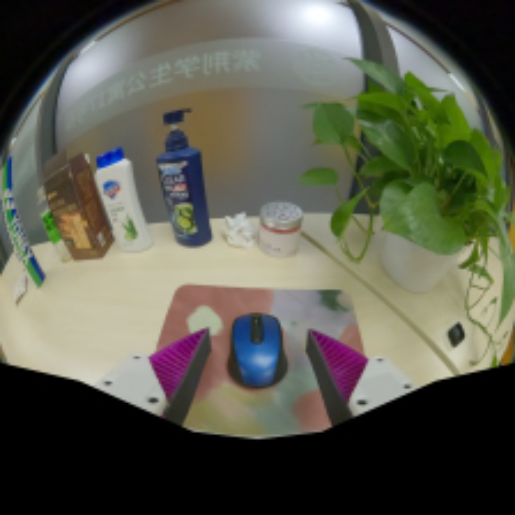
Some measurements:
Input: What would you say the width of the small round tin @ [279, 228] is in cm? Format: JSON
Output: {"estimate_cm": 6.1}
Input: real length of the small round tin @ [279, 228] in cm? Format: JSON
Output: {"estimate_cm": 8.8}
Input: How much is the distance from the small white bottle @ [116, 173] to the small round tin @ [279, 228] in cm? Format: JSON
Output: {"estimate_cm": 28.2}
